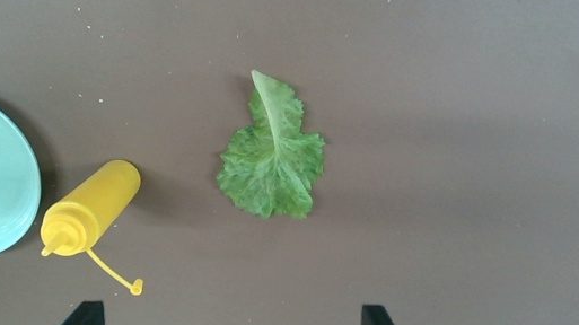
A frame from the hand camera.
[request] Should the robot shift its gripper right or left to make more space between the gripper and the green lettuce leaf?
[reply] left
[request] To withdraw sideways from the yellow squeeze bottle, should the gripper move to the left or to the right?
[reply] right
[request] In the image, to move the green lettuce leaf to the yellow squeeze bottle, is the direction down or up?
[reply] down
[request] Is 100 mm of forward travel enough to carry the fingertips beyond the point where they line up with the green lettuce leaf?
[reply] no
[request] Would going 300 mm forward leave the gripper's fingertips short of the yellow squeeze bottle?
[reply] no
